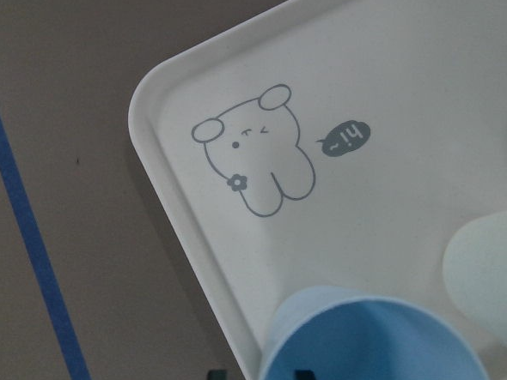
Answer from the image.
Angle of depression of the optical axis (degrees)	86
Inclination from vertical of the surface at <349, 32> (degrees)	90
